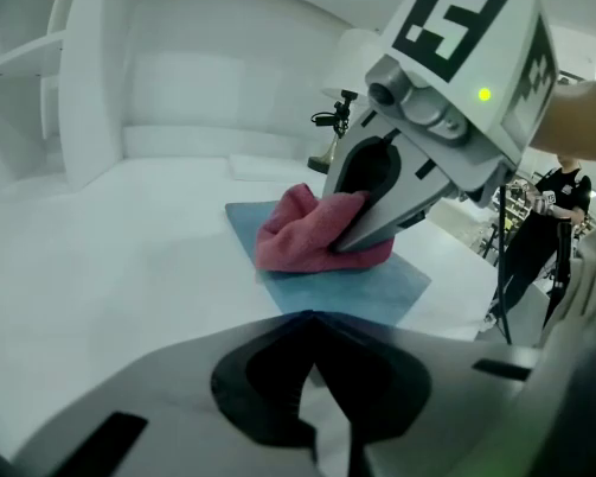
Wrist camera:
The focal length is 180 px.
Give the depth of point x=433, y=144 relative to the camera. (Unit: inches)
3.0 in

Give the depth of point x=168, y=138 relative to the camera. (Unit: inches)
14.5 in

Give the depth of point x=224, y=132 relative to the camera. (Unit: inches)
16.6 in

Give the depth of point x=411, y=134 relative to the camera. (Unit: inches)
3.4 in

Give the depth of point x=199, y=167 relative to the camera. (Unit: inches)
13.8 in

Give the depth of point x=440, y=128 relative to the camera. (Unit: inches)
2.5 in

